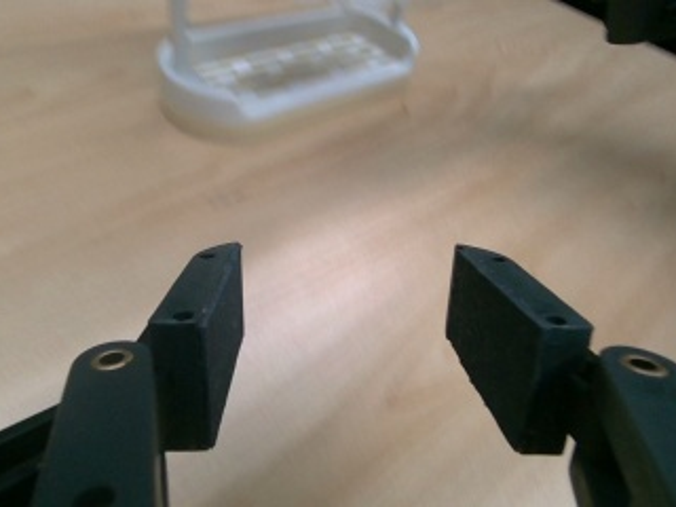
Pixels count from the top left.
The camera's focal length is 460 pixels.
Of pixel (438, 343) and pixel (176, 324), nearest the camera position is pixel (176, 324).
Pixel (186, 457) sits 0.12 metres from the camera.
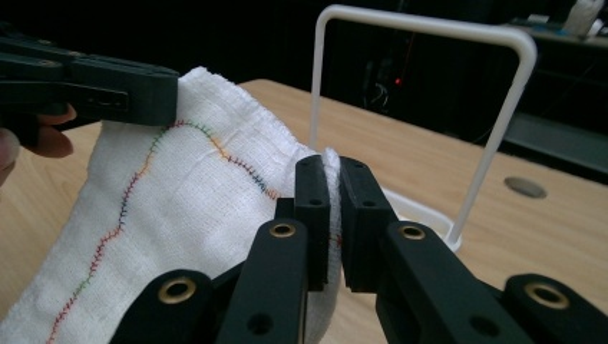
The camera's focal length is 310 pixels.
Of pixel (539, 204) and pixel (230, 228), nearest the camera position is pixel (230, 228).
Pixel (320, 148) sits 0.47 metres from the camera.
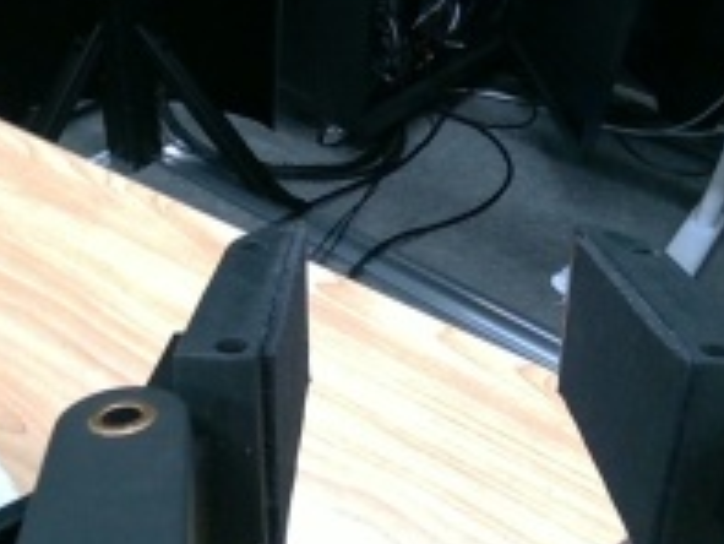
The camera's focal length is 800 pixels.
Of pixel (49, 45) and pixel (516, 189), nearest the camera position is pixel (49, 45).
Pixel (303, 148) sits 1.69 metres from the camera.
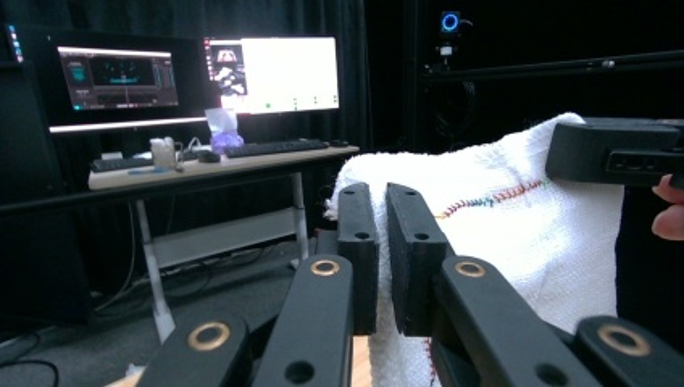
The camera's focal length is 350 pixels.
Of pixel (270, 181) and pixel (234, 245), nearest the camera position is pixel (234, 245).
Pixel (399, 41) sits 1.47 metres from the camera.
